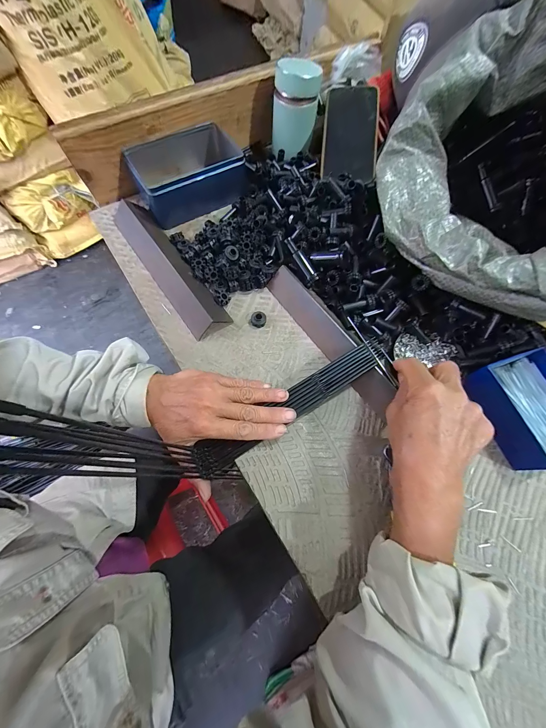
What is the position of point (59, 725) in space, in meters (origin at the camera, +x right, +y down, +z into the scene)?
(-0.121, 0.205, 0.158)

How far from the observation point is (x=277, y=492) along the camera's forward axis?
0.908 feet

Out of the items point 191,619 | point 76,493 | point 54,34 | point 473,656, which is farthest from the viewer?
point 54,34

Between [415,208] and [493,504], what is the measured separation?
1.063 feet

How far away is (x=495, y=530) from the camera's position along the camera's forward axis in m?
0.273

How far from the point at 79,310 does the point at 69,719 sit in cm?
148.6

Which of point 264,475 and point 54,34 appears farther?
point 54,34

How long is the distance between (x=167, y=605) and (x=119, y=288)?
4.445ft

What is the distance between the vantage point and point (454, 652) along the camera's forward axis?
174mm

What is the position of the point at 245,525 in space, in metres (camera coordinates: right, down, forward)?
(-0.047, 0.277, 0.477)

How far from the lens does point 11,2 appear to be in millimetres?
835

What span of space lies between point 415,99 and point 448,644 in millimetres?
469

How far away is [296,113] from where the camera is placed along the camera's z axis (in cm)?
41.2

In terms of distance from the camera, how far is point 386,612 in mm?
193

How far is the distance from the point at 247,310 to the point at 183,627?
43.2 centimetres

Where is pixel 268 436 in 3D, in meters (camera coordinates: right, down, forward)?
(-0.005, 0.073, 0.278)

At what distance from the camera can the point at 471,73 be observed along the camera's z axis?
0.282m

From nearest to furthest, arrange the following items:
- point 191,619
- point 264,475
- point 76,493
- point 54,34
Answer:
point 264,475 < point 191,619 < point 76,493 < point 54,34

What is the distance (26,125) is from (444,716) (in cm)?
179.6

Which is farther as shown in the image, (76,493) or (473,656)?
(76,493)

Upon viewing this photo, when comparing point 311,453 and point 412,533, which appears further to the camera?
point 311,453

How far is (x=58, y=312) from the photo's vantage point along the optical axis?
1.326 meters

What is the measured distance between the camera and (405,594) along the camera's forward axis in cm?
18.6
